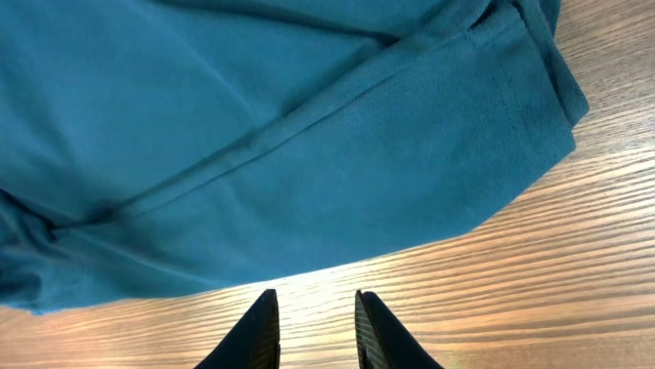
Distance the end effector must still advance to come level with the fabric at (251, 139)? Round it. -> About 18cm, forward only.
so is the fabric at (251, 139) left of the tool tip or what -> Yes.
